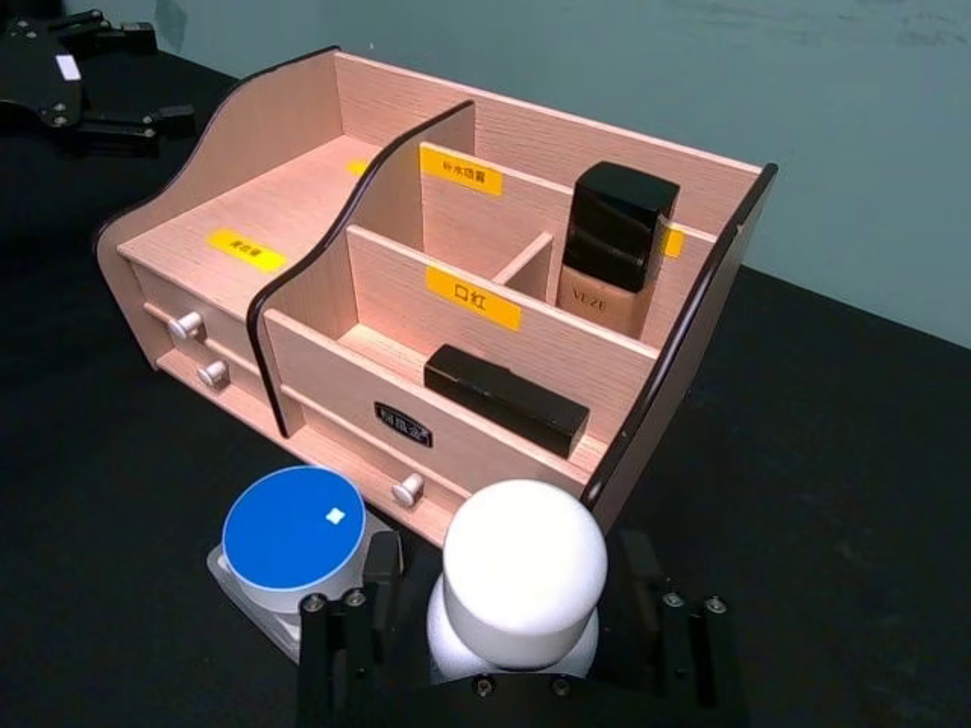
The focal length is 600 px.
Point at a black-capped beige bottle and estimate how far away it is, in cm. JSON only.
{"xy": [607, 281], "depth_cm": 25.7}
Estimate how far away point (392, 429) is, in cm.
25.8
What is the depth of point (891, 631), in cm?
25.8
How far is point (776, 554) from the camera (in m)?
0.28
